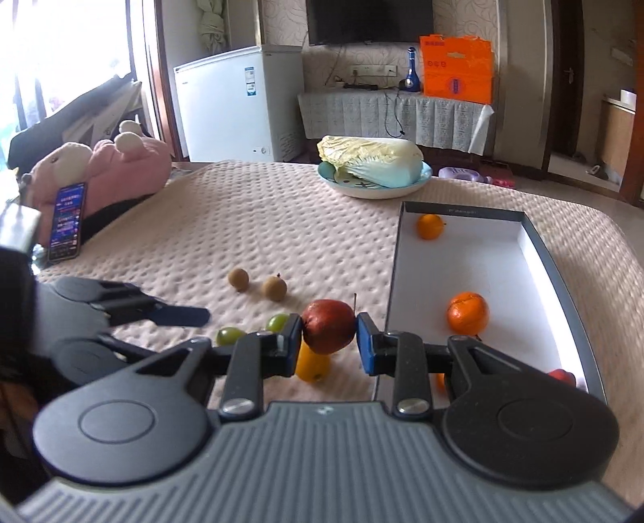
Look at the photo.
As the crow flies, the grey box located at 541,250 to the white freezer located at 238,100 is 75.7 inches.
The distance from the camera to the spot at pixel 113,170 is 18.5 inches.
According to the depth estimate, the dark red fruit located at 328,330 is 4.8 inches from the camera.
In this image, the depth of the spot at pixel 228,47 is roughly 82.6 inches.
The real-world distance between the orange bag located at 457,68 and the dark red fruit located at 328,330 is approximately 67.5 inches.
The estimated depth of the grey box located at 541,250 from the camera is 10.7 inches.
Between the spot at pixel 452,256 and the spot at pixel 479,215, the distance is 3.0 inches.
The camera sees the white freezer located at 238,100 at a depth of 67.8 inches.
